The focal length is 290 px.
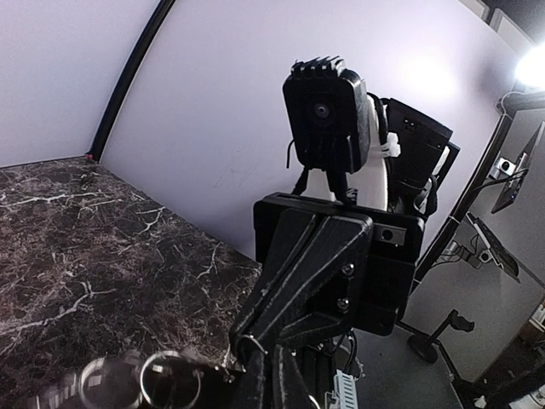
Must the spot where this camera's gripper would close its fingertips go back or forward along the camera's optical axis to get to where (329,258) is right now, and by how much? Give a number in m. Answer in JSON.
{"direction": "forward", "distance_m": 0.030}

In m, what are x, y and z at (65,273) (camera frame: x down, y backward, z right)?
(0.100, -0.352, -0.294)

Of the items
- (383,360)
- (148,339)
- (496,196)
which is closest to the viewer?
(148,339)

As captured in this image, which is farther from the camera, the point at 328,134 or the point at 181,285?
the point at 181,285

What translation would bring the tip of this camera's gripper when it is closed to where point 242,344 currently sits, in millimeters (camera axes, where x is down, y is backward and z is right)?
(-4, -4, -11)

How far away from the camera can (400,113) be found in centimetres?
18.7

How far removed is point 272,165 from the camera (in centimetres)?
75.4

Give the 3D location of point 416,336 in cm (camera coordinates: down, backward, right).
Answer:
(39.3, -73.8, 45.4)

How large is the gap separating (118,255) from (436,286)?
101.8cm

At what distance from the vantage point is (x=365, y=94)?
128 mm

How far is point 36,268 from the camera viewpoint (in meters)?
0.321

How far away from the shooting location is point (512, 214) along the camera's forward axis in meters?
0.840

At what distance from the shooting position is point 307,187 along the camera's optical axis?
182 mm

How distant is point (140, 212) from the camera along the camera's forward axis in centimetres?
63.9

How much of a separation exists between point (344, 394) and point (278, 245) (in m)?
0.430

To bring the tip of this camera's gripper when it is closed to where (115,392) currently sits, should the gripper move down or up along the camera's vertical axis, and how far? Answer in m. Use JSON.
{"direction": "down", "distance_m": 0.151}

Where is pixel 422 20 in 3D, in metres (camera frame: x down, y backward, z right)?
(-0.504, -0.602, 0.426)

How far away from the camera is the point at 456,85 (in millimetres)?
628

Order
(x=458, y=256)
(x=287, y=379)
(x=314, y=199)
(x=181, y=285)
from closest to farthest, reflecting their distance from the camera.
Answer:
(x=287, y=379) < (x=314, y=199) < (x=181, y=285) < (x=458, y=256)

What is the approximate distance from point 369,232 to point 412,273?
3.8 centimetres

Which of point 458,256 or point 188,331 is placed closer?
point 188,331

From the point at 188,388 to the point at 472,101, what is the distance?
0.898m

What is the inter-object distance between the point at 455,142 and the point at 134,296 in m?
0.820

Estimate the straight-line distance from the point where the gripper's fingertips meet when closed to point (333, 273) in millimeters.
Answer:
48

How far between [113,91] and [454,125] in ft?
3.194

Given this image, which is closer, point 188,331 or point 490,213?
point 188,331

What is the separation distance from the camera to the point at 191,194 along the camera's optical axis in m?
0.804
